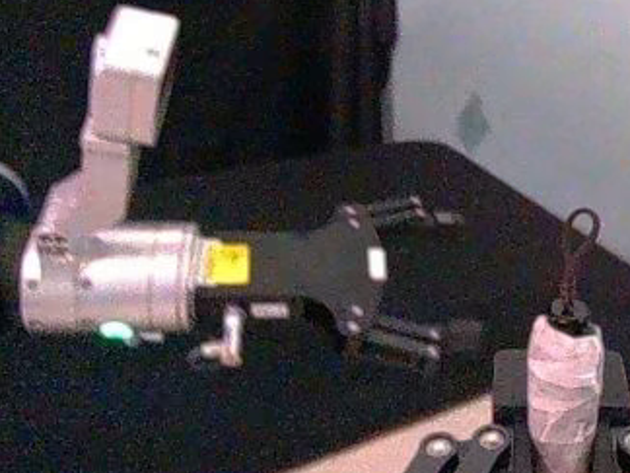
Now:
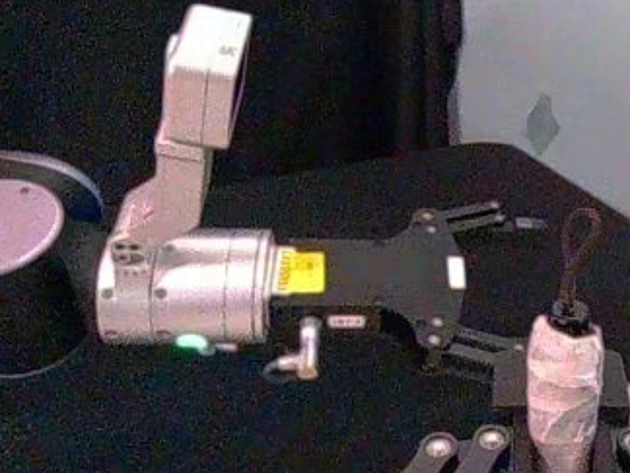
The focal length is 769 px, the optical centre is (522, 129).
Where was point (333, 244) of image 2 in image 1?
[258, 236]
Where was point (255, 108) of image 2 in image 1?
[186, 102]
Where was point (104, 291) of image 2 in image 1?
[28, 281]
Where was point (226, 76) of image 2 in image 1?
[152, 77]
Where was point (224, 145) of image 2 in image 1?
[151, 141]
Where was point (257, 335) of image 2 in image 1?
[182, 324]
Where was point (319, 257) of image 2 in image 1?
[245, 249]
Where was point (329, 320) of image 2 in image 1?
[253, 309]
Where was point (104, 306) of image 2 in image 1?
[28, 296]
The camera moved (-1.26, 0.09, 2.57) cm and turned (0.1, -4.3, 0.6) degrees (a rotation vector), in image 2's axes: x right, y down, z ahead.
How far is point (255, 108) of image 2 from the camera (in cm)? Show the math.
Same point in image 1: (186, 102)
Lens distortion: small
With the camera's turn undone = (186, 102) rotated by (-0.1, 4.3, -0.6) degrees = (252, 107)
Shift in x = 252 - 255 = -3 px, too small to triangulate
Depth ≈ 95.0 cm
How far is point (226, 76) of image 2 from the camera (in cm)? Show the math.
Same point in image 1: (152, 77)
Lens distortion: small
With the camera's turn undone = (152, 77) rotated by (-0.1, 4.3, -0.6) degrees = (220, 83)
Shift in y = 83 - 76 = 7 px, too small to triangulate
Depth ≈ 27.2 cm
